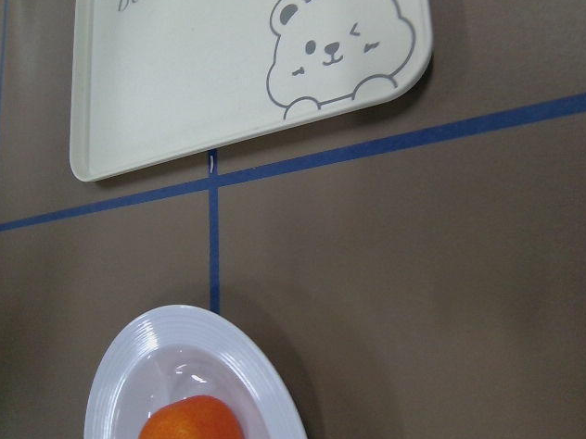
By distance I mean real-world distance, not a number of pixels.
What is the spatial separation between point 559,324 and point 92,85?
0.476 meters

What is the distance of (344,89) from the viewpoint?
0.294 metres

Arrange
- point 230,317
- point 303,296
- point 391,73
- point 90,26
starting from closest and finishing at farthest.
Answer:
1. point 391,73
2. point 303,296
3. point 230,317
4. point 90,26

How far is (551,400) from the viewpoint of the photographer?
0.214 meters

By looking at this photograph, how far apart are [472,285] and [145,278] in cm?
28.0

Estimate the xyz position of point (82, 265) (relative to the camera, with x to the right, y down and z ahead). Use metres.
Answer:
(-0.219, 0.048, 0.448)

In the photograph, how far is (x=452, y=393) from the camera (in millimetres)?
240

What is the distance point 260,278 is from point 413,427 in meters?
0.141

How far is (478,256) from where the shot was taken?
9.42 inches

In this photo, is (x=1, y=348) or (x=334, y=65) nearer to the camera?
(x=334, y=65)

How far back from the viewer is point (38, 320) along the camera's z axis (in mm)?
485

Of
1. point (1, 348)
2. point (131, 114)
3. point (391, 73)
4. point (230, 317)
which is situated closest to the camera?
point (391, 73)

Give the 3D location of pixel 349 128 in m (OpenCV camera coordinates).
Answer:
(0.038, -0.062, 0.292)

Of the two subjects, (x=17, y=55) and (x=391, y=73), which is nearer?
(x=391, y=73)

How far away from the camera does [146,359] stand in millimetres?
334

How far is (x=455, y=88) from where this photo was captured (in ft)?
0.838

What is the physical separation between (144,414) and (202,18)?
1.115 ft

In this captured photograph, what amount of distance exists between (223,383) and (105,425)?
4.71 inches

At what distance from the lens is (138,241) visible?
40.1 cm

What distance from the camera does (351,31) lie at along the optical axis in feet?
0.973

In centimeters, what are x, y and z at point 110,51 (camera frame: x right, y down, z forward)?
(-19.3, -17.9, 45.4)

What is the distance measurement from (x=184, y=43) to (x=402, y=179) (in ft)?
0.813

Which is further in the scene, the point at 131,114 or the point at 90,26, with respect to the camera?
the point at 90,26
